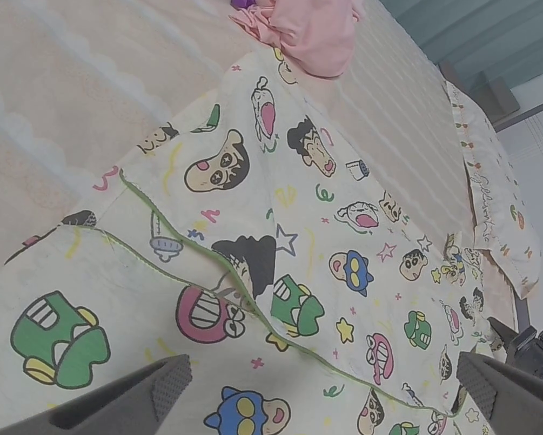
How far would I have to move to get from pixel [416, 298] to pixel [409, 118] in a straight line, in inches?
About 15.3 in.
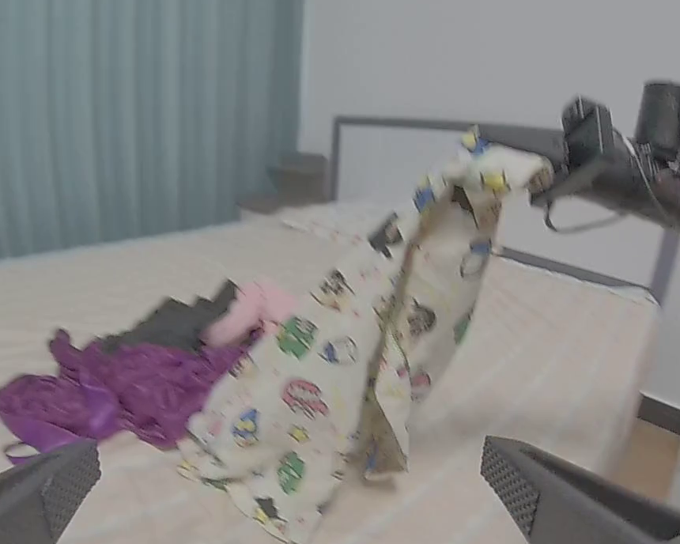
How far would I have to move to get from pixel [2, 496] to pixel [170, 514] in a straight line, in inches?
About 16.9 in.
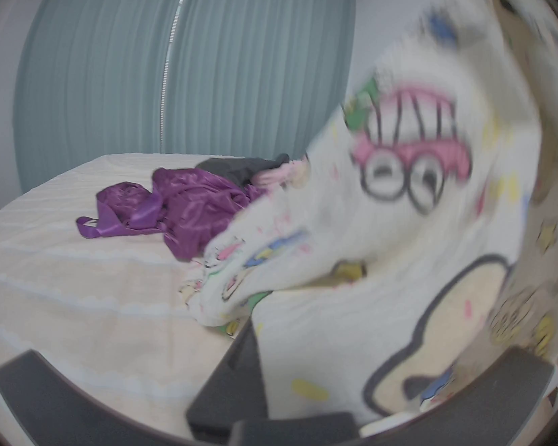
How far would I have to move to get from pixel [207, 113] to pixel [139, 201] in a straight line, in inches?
About 49.2 in.
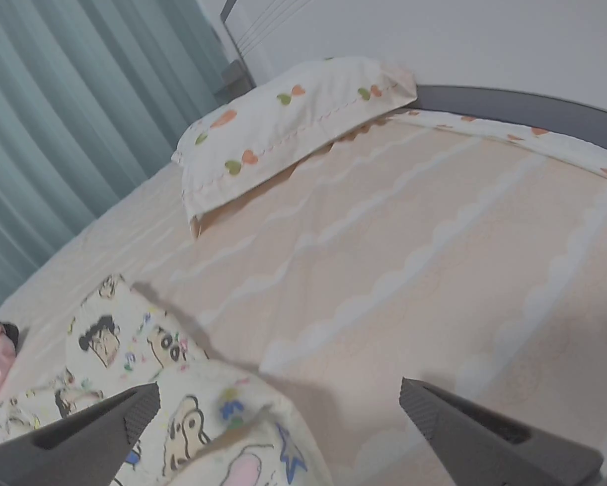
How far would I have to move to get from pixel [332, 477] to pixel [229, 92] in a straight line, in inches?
About 55.8 in.
